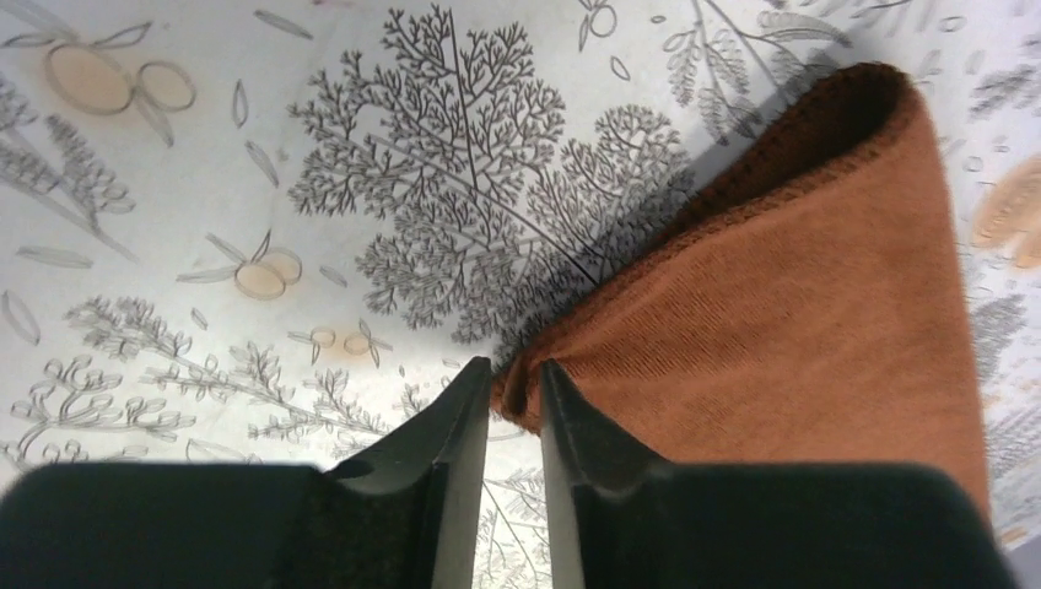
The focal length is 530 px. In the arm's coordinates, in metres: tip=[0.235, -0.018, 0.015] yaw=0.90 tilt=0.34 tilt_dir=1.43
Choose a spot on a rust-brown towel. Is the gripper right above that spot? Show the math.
Rust-brown towel: pixel (767, 346)
Spot straight below the gripper: (504, 344)
Error right in the image ~ 0.093 m
Error up in the image ~ -0.021 m
Image right, in the arm's axes = (cos(yaw), sin(yaw)) = (cos(0.90), sin(0.90)) = (0.622, 0.783)
Image up, in the arm's axes = (-sin(yaw), cos(yaw)) = (-0.783, 0.622)
Move = error right * image right + error up * image up = 0.093 * (0.622, 0.783) + (-0.021) * (-0.783, 0.622) = (0.074, 0.060) m
New position = tip + move = (0.235, -0.018) + (0.074, 0.060) = (0.309, 0.042) m
Distance to move = sqrt(0.074**2 + 0.060**2) = 0.095 m
Lined up (within 0.02 m)? 0.095 >= 0.02, so no
